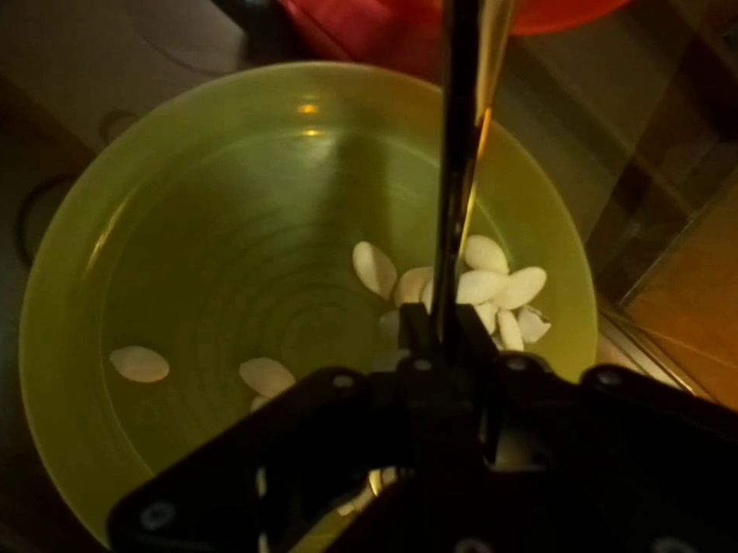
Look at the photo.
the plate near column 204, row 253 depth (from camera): 0.206 m.
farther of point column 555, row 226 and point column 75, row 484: Point column 555, row 226.
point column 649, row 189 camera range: 0.313 m.
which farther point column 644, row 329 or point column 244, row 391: Point column 644, row 329.
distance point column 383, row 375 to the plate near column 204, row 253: 0.103 m.
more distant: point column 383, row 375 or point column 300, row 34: Point column 300, row 34.
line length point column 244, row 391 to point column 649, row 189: 0.239 m.
